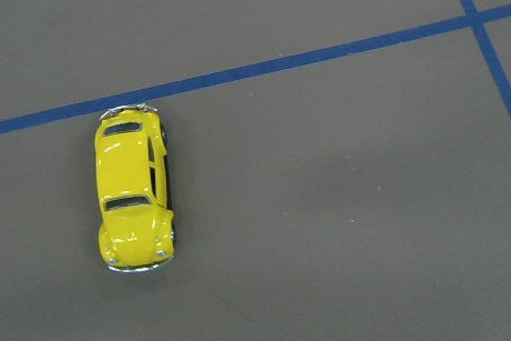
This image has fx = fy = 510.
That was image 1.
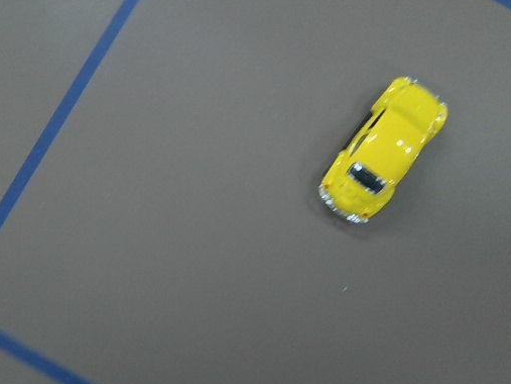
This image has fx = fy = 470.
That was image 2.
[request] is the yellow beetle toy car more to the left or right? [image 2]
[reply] Right.
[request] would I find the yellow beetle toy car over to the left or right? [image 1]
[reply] Left.
